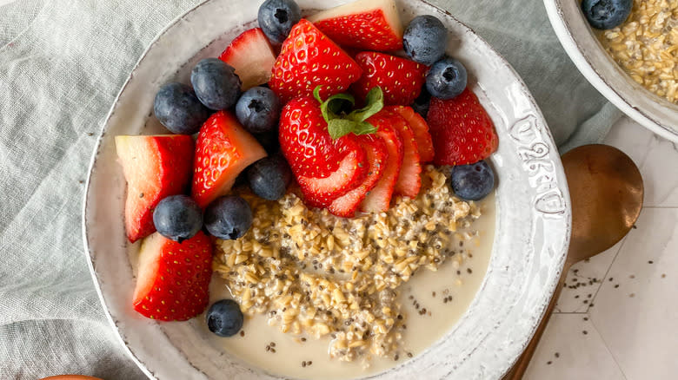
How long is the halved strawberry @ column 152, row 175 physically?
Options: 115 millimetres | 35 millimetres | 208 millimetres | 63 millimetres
35 millimetres
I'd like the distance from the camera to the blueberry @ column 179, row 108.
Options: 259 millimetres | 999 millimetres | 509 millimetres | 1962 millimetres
259 millimetres
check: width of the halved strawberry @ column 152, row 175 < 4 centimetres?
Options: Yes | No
Yes
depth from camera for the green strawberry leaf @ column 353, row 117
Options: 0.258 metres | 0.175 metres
0.258 metres
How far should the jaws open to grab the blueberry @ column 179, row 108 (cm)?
1.7 centimetres.
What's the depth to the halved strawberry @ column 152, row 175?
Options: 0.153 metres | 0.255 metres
0.255 metres
